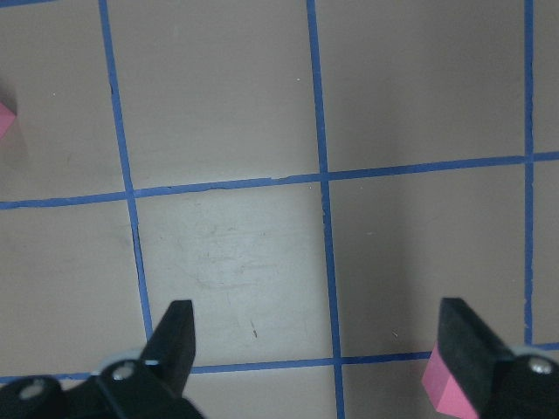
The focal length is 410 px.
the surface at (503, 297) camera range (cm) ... 50.3
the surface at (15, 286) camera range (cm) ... 52.7
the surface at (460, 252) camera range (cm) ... 49.7
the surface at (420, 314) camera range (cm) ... 51.1
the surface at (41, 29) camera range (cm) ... 47.6
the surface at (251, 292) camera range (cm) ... 51.6
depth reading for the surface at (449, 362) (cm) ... 13.4
